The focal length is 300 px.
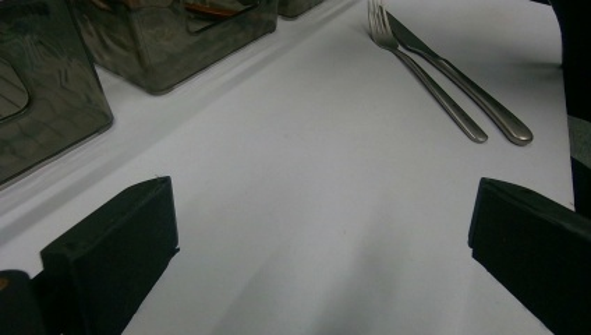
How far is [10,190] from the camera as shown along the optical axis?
0.15 metres

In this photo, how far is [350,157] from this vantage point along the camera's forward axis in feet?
0.62

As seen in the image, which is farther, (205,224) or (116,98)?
(116,98)

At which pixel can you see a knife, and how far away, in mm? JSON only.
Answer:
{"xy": [460, 84], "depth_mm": 256}

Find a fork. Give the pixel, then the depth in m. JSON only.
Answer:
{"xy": [418, 70], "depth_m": 0.262}

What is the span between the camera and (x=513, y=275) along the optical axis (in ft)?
0.22

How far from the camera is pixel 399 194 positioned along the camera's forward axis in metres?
0.17

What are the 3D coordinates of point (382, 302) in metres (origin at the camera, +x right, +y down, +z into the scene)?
(0.038, 0.059, 0.133)

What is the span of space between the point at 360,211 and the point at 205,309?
0.292 ft

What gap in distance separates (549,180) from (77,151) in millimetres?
290

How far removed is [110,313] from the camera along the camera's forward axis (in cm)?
6.5

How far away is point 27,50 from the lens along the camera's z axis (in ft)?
0.43

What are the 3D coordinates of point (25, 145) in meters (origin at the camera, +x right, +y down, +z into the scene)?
(-0.134, -0.011, 0.150)

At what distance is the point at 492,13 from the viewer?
39.2cm

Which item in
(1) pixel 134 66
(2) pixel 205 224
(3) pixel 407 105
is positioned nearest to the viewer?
(2) pixel 205 224

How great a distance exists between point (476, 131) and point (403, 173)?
7.5 centimetres

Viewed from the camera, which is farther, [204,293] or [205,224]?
[205,224]

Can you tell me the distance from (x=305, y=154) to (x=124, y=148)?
10.7 centimetres

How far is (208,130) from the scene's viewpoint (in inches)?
7.60
